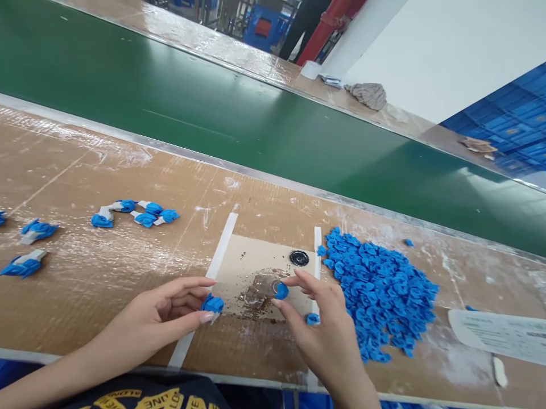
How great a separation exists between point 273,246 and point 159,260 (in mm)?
186

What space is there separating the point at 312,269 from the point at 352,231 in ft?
0.539

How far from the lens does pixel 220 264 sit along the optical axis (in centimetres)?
26.5

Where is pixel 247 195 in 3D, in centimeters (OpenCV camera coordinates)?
(-5.3, -2.5, 35.9)

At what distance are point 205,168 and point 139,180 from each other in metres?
0.127

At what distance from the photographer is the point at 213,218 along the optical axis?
0.303 m

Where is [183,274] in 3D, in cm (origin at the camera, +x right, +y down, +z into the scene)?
(-12.7, 13.2, 23.7)

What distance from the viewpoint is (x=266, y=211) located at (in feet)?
1.177

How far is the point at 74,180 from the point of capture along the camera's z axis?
0.763 feet

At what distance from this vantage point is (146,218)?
0.238 meters

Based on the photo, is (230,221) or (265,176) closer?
(230,221)

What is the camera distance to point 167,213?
25.2 centimetres

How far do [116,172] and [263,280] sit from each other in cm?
34.1

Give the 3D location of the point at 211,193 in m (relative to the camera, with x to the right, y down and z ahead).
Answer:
(-0.117, -0.027, 0.329)

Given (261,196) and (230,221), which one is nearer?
(230,221)

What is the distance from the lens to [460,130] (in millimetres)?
1560

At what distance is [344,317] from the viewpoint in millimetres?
205

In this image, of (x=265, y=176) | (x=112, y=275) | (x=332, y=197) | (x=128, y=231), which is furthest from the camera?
(x=332, y=197)

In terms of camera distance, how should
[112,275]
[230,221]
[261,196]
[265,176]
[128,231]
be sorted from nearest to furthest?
1. [112,275]
2. [128,231]
3. [230,221]
4. [261,196]
5. [265,176]

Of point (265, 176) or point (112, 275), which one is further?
point (265, 176)

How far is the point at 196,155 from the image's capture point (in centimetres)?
36.7

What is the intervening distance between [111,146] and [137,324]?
36.6cm

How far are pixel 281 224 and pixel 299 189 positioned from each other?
0.132 metres
